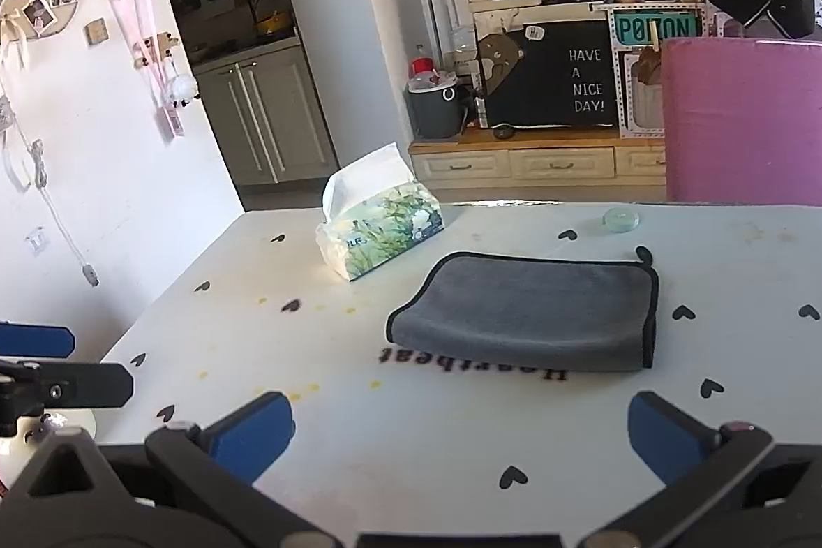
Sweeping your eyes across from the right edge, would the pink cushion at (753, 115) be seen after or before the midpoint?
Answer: Before.
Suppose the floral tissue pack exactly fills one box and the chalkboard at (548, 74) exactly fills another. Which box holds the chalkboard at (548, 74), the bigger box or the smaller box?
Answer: The bigger box.
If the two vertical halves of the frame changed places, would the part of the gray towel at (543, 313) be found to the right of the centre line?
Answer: No.
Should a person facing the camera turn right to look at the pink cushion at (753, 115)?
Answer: No.
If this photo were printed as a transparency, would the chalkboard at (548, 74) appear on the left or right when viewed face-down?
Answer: Left.
